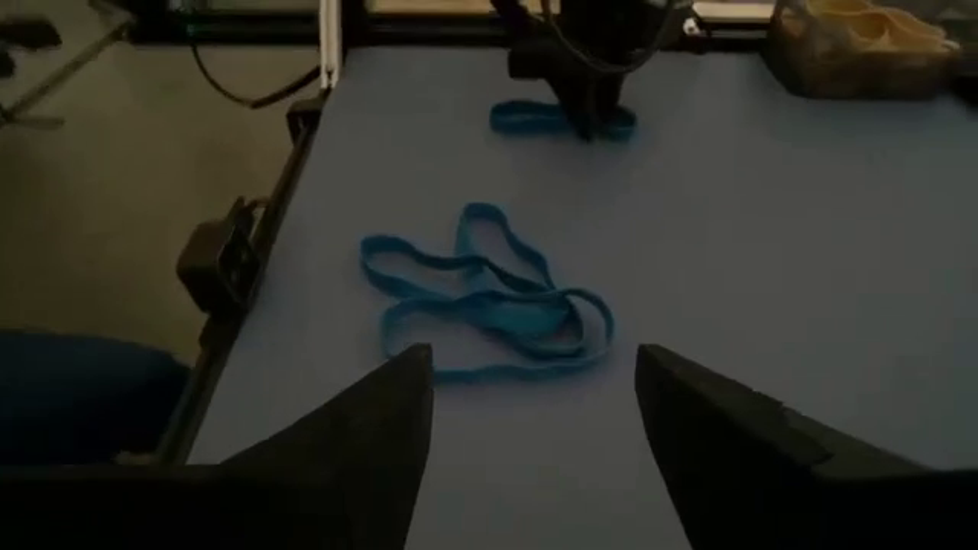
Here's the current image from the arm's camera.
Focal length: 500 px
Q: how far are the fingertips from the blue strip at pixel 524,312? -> roughly 21.5 cm
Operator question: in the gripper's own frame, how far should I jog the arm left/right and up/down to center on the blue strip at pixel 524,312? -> right 1.0 cm, down 7.9 cm
